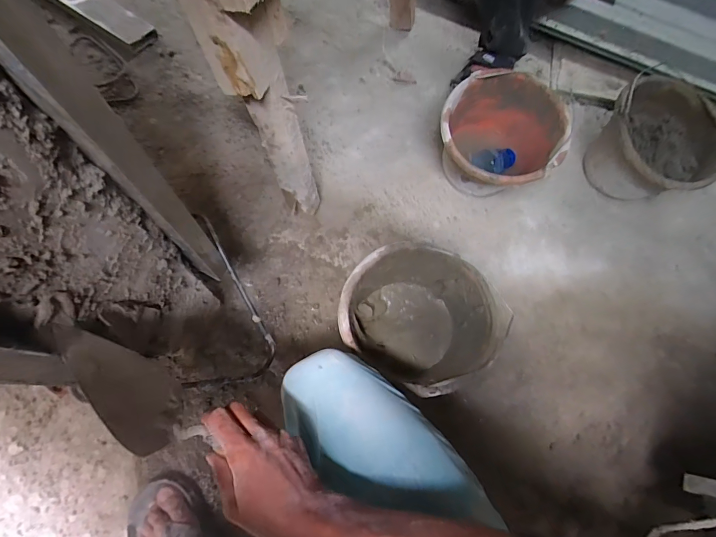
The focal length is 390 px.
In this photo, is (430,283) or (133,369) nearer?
(133,369)

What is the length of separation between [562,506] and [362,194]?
666 mm

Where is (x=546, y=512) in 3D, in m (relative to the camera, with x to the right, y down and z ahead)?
(0.314, 0.406, 0.644)

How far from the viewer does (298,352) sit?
71.8 cm

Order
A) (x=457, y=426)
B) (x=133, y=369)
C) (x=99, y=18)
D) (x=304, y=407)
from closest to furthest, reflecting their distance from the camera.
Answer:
(x=133, y=369) → (x=304, y=407) → (x=457, y=426) → (x=99, y=18)

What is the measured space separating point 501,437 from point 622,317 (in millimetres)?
356

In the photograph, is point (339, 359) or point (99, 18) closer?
point (339, 359)

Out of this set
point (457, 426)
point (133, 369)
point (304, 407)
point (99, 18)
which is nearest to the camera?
point (133, 369)

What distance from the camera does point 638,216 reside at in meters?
0.81

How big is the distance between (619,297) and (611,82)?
481 millimetres

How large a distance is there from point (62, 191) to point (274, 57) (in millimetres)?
332

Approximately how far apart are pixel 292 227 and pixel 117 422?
48.7 centimetres

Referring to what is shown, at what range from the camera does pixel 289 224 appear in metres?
0.77

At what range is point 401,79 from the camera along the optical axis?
88.5 centimetres

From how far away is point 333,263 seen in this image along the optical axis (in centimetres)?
76.0

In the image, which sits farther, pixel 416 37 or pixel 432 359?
pixel 416 37

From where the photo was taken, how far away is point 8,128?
229 millimetres

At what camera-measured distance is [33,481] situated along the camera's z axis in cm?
61.2

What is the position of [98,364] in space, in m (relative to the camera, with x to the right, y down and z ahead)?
(-0.227, 0.084, 0.340)

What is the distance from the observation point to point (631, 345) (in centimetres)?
76.1

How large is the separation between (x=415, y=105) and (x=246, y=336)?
621 millimetres

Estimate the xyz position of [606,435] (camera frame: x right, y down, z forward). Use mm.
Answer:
(450, 302, 702)

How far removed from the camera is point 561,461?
0.68 m
